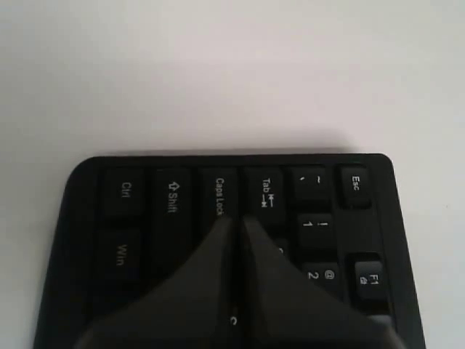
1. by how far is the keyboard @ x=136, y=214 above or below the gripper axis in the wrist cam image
0.5 cm up.
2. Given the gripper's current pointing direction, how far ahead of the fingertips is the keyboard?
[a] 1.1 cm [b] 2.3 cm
[b]
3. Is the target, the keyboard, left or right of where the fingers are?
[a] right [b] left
[b]
